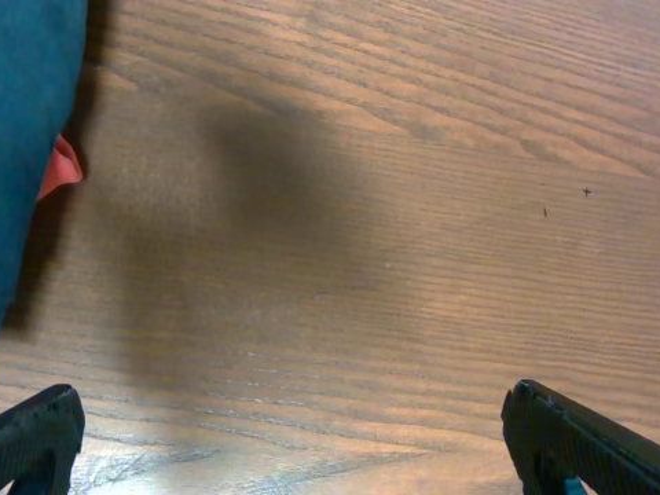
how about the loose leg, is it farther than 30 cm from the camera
I can't see the loose leg here.
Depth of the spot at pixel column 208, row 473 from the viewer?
20.6 cm
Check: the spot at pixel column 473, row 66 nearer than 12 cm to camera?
No
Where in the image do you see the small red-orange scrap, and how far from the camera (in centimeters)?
column 59, row 164, 19.3 cm
